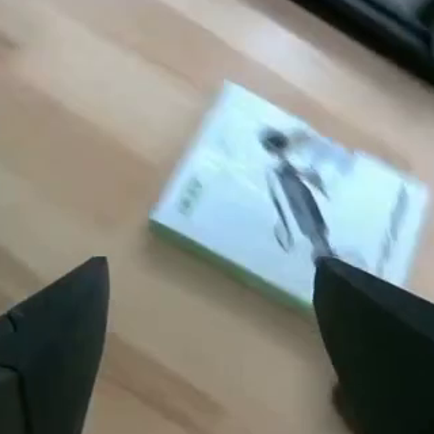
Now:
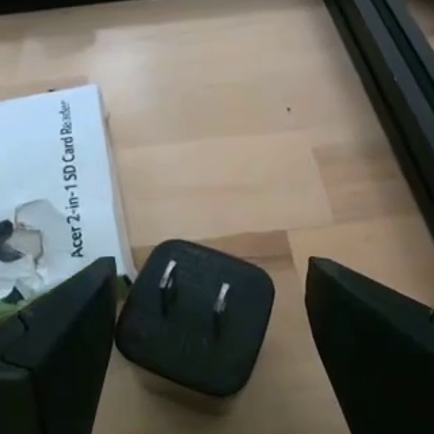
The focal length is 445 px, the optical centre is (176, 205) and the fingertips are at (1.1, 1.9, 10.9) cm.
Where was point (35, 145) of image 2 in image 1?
[373, 208]
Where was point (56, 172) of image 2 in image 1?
[377, 240]
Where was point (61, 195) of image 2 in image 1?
[374, 262]
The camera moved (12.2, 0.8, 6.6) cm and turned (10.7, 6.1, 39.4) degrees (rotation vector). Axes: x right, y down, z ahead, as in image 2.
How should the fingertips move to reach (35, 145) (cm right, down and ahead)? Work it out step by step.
Same point in image 1: (373, 208)
Lens distortion: small
With the camera's turn undone = (373, 208) rotated by (-10.7, -6.1, -39.4) degrees = (307, 178)
Shift in x = 307 - 35 = 272 px
Pixels from centre = 307 - 176 = 131 px
Depth = (focal length * move right - pixels from centre * move ahead) / shift = (445 * 12.2 - 131 * 6.6) / 272 = (5429 - 864.6) / 272 = 4564.4 / 272 = 16.8 cm
Right of the camera = (x - centre x) * depth / focal length = (35 - 176) * 16.8 / 445 = -5.3 cm
Down from the camera = (y - centre y) * depth / focal length = (145 - 205) * 16.8 / 445 = -2.3 cm
From the fingertips = (right, down, depth) - fingertips = (-5.3, -2.3, 16.8) - (1.1, 1.9, 10.9) = (-6.4, -4.2, 5.9) cm
Between the fingers? no
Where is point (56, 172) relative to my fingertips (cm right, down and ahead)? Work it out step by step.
Same point in image 1: (377, 240)
Lens distortion: small
With the camera's turn undone = (377, 240) rotated by (-10.7, -6.1, -39.4) degrees = (331, 199)
Shift in x = 331 - 56 = 275 px
Pixels from centre = 331 - 176 = 155 px
Depth = (focal length * move right - pixels from centre * move ahead) / shift = (445 * 12.2 - 155 * 6.6) / 275 = (5429 - 1023) / 275 = 4406 / 275 = 16.0 cm
Right of the camera = (x - centre x) * depth / focal length = (56 - 176) * 16.0 / 445 = -4.3 cm
Down from the camera = (y - centre y) * depth / focal length = (172 - 205) * 16.0 / 445 = -1.2 cm
From the fingertips = (right, down, depth) - fingertips = (-4.3, -1.2, 16.0) - (1.1, 1.9, 10.9) = (-5.4, -3.1, 5.1) cm
Between the fingers? no
